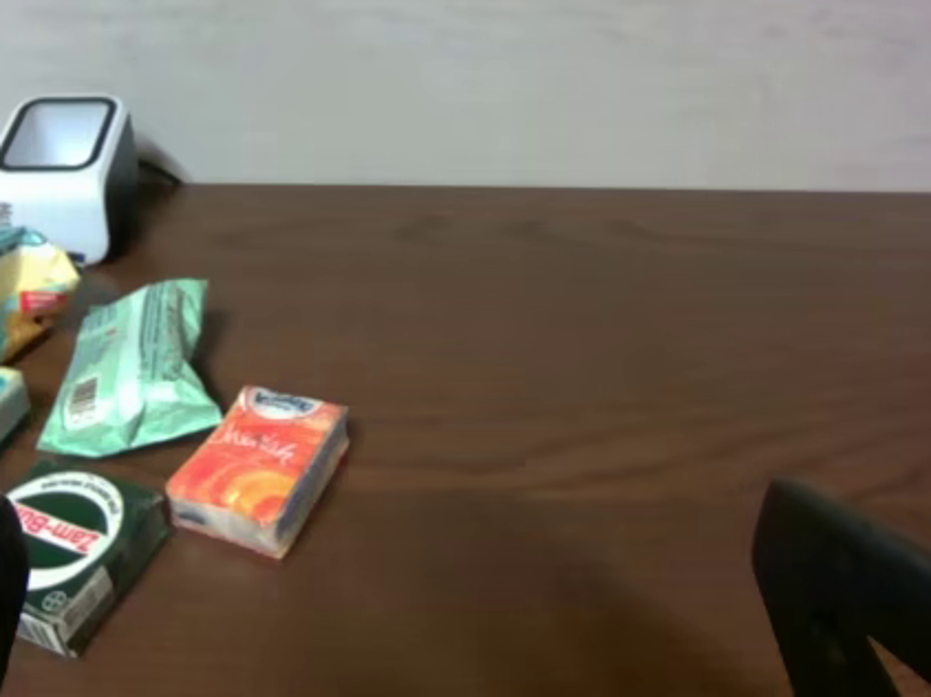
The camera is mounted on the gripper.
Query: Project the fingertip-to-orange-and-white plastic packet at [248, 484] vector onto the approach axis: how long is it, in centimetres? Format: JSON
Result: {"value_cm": 15.5}
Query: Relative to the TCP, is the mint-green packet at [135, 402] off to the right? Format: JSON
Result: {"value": false}
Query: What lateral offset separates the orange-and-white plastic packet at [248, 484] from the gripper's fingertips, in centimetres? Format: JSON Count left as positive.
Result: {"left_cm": 5.2}
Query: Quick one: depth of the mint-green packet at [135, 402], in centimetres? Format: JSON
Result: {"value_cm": 32.7}
